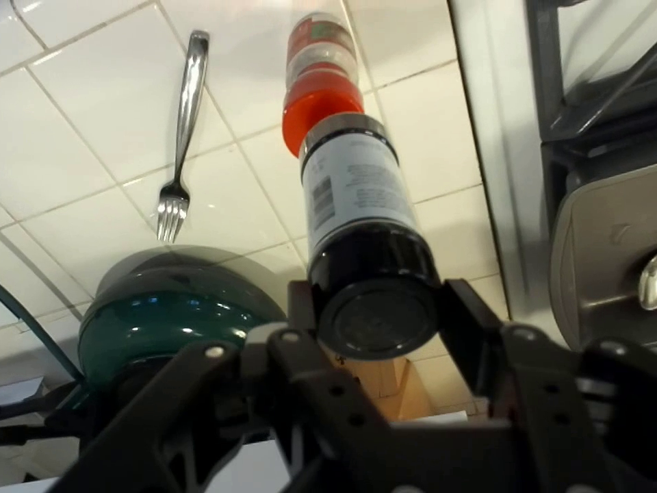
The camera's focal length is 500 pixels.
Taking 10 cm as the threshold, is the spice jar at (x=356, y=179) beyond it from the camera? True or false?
true
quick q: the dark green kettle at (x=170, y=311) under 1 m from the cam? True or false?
true
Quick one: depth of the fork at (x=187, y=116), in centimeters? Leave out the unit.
36.4
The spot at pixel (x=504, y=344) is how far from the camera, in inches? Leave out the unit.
4.9
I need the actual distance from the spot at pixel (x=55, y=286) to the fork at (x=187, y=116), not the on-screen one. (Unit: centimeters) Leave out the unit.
25.3
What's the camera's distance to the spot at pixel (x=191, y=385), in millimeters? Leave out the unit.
102
